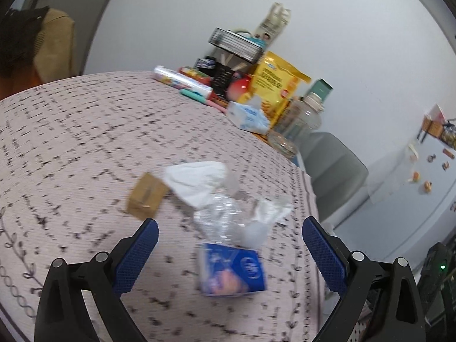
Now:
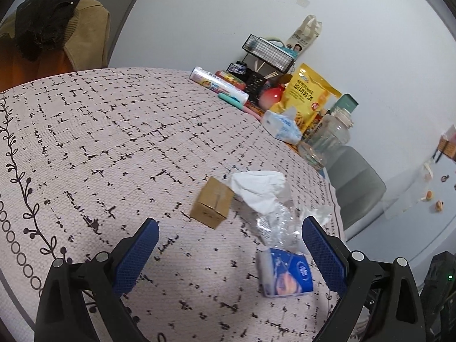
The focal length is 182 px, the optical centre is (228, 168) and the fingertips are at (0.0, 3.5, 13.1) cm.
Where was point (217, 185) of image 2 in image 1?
[149, 180]
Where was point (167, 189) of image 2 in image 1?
[107, 187]
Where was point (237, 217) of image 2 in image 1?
[178, 211]
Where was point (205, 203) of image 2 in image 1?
[134, 198]
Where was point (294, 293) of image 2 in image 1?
[237, 292]
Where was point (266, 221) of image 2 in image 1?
[208, 214]
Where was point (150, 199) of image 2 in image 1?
[91, 197]
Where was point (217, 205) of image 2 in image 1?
[146, 200]
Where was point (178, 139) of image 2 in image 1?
[125, 138]
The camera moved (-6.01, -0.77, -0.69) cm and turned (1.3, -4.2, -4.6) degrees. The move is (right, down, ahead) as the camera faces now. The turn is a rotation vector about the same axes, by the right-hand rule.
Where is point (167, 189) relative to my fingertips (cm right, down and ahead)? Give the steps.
Same point in image 1: (107, 187)
Lens distortion: too large to triangulate
Depth by eye ≈ 19.0 cm
Right of the camera ≈ -6.7 cm
Down from the camera ≈ 2.3 cm
Offset = (right, down, depth) − fingertips = (-6.7, 2.3, 19.0) − (0.0, 3.5, 13.1) = (-6.7, -1.2, 5.9) cm
Would the fingertips close on that exact spot? no
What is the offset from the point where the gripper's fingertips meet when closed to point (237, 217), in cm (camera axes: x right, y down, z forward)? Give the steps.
Same point in image 1: (178, 211)
Lens distortion: small
With the camera's turn undone = (178, 211) rotated by (-1.3, 4.2, 4.6) degrees = (188, 211)
Disparity in x = 188 − 237 = -49 px
Pixels from centre = 188 − 228 = -40 px
Depth = (focal length × move right − pixels from centre × move ahead) / disparity = (182 × (-6.01) − (-40) × (-0.69)) / (-49) = (-1093.82 − 27.6) / (-49) = -1121.42 / (-49) = 22.9 cm
Right of the camera = (x − centre x) × depth / focal length = (237 − 228) × 22.9 / 182 = 1.1 cm
Down from the camera = (y − centre y) × depth / focal length = (217 − 168) × 22.9 / 182 = 6.2 cm
Offset = (right, down, depth) − fingertips = (1.1, 6.2, 22.9) − (0.0, 3.5, 13.1) = (1.1, 2.7, 9.8) cm
Would the fingertips close on that exact spot? no
